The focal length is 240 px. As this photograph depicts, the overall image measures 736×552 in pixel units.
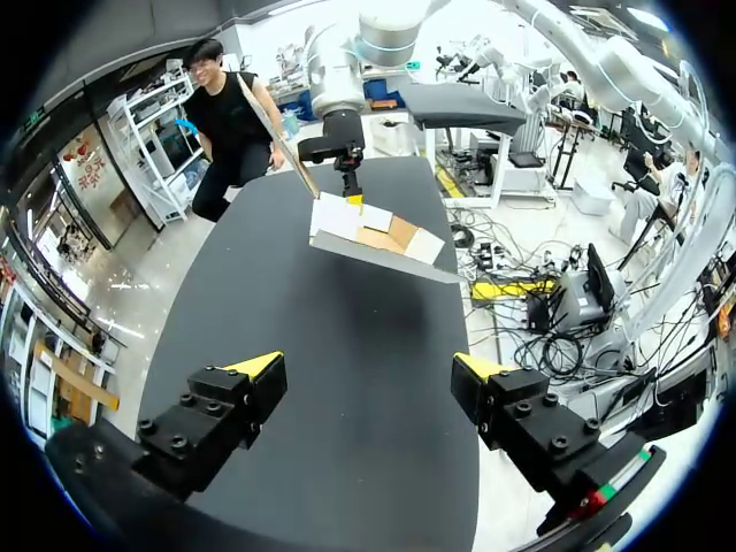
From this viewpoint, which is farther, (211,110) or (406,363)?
(211,110)

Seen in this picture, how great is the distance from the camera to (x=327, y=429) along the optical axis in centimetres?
28.7

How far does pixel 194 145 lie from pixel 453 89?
324.4 centimetres

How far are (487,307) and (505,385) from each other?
1.202 metres

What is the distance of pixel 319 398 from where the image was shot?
318 mm

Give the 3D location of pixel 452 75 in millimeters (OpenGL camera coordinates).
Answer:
(1306, 3089, -2772)

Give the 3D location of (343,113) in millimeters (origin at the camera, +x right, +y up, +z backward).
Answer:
(-45, 263, -346)

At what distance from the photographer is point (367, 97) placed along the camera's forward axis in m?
3.530

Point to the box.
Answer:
[374, 236]

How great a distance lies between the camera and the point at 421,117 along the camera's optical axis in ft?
3.595

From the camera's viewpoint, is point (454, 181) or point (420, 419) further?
point (454, 181)

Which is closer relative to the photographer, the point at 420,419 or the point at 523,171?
the point at 420,419

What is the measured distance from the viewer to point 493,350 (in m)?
0.984

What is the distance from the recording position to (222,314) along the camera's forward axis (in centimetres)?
43.9

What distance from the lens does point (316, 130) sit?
342.8 cm

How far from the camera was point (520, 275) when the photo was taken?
4.036 ft

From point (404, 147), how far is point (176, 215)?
2.889 metres

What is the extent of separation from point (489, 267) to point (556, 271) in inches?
18.17
